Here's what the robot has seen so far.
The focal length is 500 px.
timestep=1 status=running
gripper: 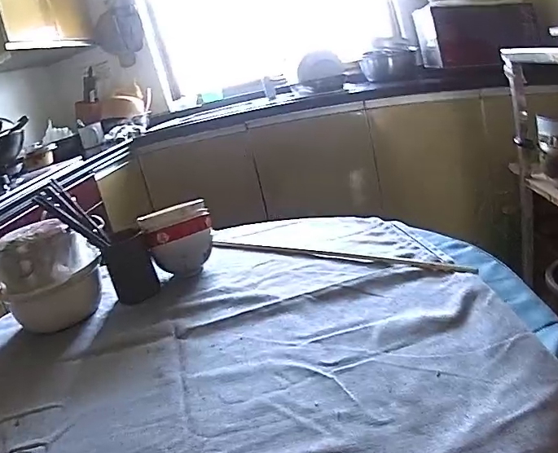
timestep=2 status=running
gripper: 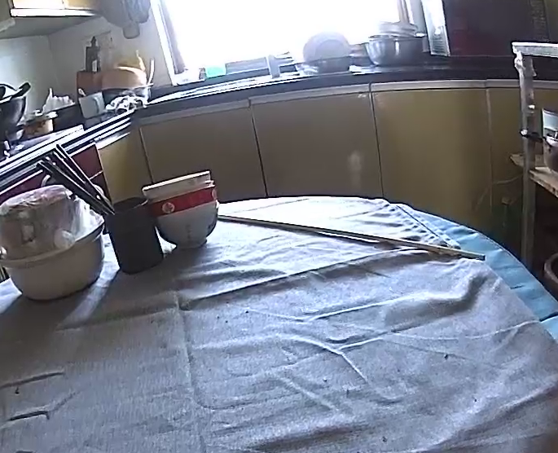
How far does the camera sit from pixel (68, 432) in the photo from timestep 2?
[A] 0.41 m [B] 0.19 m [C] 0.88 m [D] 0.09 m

A

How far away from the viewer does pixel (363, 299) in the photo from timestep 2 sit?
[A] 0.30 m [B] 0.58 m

B

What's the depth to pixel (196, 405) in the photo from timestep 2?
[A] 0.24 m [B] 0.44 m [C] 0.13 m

B

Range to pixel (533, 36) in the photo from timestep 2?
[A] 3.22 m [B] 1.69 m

B

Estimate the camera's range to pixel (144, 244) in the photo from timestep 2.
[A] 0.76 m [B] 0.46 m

A

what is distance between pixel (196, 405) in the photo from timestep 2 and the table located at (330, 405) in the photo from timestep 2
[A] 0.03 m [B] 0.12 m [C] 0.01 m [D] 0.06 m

B

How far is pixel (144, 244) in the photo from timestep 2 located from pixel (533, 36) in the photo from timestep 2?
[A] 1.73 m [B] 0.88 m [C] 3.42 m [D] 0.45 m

A

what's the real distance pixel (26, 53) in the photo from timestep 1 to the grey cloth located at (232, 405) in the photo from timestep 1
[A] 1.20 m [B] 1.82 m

B

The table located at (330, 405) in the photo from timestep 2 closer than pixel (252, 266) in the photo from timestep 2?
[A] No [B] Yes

B

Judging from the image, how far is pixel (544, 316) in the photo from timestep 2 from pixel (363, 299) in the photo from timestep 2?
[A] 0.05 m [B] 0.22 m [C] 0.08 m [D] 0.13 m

B

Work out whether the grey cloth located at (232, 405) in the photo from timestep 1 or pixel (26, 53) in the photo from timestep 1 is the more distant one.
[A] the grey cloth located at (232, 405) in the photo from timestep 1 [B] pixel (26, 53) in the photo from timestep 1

B

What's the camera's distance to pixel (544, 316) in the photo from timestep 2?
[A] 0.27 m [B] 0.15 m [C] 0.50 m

C

